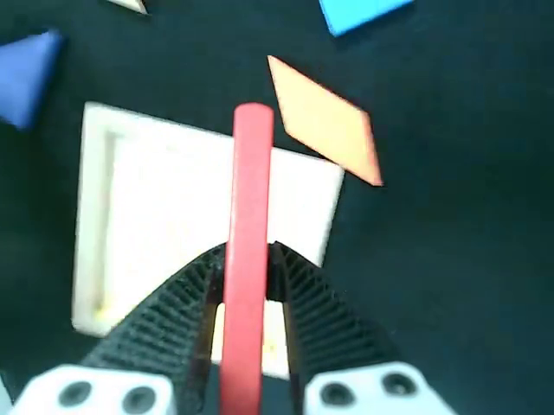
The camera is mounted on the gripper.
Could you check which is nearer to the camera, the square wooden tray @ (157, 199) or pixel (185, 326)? Pixel (185, 326) is closest.
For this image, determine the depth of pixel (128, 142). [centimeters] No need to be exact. Somewhere near 19 centimeters.
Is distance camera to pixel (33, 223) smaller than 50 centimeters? yep
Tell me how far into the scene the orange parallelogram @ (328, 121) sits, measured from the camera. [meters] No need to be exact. About 0.18 meters.
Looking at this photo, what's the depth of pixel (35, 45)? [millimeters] Looks like 176 millimeters.
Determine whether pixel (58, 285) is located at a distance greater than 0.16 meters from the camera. yep
